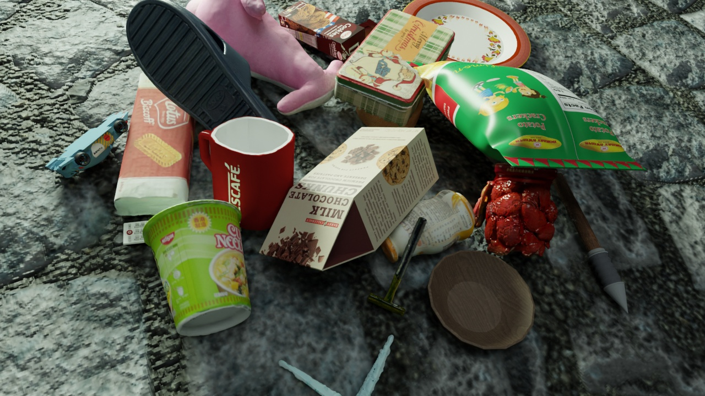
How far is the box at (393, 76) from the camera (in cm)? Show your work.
Opposite edges: (416, 16), (365, 124)
Physical size ~ 17.3 cm
Apparent size = sqrt((416 - 365)**2 + (124 - 16)**2) = 119 px
Focal length ~ 510 px
Depth = focal length * physical size / apparent size = 510 * 17.3 / 119 = 74.1 cm
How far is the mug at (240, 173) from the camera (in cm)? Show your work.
Opposite edges: (245, 116), (246, 229)
Physical size ~ 12.7 cm
Apparent size = sqrt((246 - 245)**2 + (229 - 116)**2) = 113 px
Depth = focal length * physical size / apparent size = 510 * 12.7 / 113 = 57.3 cm
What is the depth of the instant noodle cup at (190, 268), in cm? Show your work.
Opposite edges: (184, 202), (227, 329)
Physical size ~ 13.1 cm
Apparent size = sqrt((227 - 184)**2 + (329 - 202)**2) = 134 px
Depth = focal length * physical size / apparent size = 510 * 13.1 / 134 = 49.9 cm
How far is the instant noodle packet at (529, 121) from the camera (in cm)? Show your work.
Opposite edges: (416, 69), (642, 169)
Physical size ~ 30.6 cm
Apparent size = sqrt((642 - 416)**2 + (169 - 69)**2) = 247 px
Depth = focal length * physical size / apparent size = 510 * 30.6 / 247 = 63.2 cm
